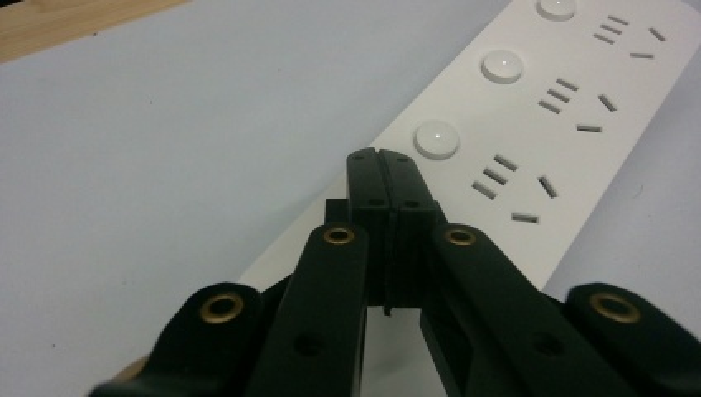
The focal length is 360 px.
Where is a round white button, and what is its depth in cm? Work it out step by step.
Location: (437, 139)
Edge pixels: (415, 140), (458, 140)
Size in pixels = 458 - 415 = 43 px
Physical size: about 1.4 cm
Depth = focal length * physical size / size in pixels = 360 * 1.4 / 43 = 11.7 cm
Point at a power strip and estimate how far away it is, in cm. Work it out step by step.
Location: (519, 129)
Edge pixels: (473, 40), (626, 156)
Size in pixels = sqrt((626 - 473)^2 + (156 - 40)^2) = 192 px
Physical size: about 6.9 cm
Depth = focal length * physical size / size in pixels = 360 * 6.9 / 192 = 12.9 cm
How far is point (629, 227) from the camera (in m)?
0.134
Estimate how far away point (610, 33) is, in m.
0.138
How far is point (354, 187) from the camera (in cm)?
8.8
